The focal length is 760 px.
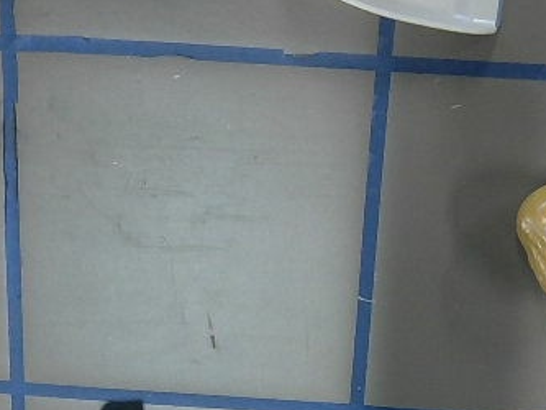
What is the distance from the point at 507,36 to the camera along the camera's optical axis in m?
0.473

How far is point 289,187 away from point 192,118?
0.076 metres

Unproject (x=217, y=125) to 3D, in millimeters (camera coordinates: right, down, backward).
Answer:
(-35, -51, -491)

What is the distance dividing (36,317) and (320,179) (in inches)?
8.25

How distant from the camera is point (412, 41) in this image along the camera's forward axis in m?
0.477

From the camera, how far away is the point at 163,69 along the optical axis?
1.607 feet

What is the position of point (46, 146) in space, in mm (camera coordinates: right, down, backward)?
(-145, -37, -499)

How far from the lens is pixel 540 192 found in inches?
18.21

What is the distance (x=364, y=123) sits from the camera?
1.588 feet

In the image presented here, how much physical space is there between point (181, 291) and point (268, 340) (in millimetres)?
66

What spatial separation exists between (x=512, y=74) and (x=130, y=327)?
297 millimetres

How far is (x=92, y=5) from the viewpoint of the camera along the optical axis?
48.8 cm

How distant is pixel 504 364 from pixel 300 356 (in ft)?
0.445

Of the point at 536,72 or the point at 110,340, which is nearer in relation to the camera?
the point at 536,72

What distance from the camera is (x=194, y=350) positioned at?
1.659 feet

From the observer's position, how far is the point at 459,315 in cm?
49.1

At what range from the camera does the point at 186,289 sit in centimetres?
50.2

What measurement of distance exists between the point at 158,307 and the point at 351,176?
0.154 m

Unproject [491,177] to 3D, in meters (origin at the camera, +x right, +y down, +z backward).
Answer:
(0.140, -0.017, -0.482)
